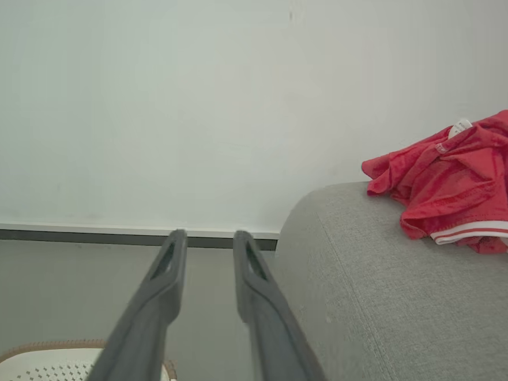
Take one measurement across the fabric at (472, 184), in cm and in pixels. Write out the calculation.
Real size ~ 12.8 cm
Endpoints: (472, 124), (472, 248)
Size in the image = 248 - 124 = 124 px
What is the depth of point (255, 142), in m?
0.69
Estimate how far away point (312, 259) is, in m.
0.38
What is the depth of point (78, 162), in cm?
76.4
